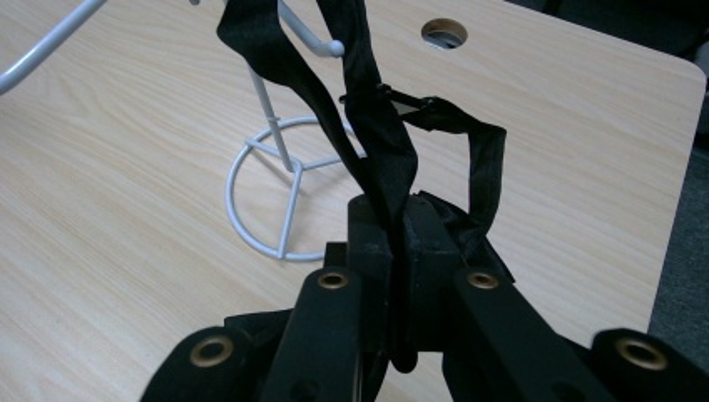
Looking at this photo, what's the depth of the surface at x=398, y=191? (Unit: inches)
3.7

how far away is the black strap located at x=380, y=143 from the camera in this shot
(Unit: inches)
3.7

Tell me the distance from the viewpoint to the surface at x=385, y=255. (Unit: inches)
3.1

Checking: how far is the surface at x=505, y=297 from my camera right now? (Unit: inches)
2.6

Of the surface at x=72, y=42 and the surface at x=619, y=263, which sits deeper in the scene?
surface at x=72, y=42

Compute the norm of the vector from the black strap located at x=380, y=143 to the surface at x=524, y=248. (Unit: inches)
9.1

depth from camera for the surface at x=321, y=176
(Unit: inches)
12.3

I need the actual distance from the surface at x=385, y=255 to the surface at x=398, y=191, not the on-screen one. (Unit: inches)
0.8

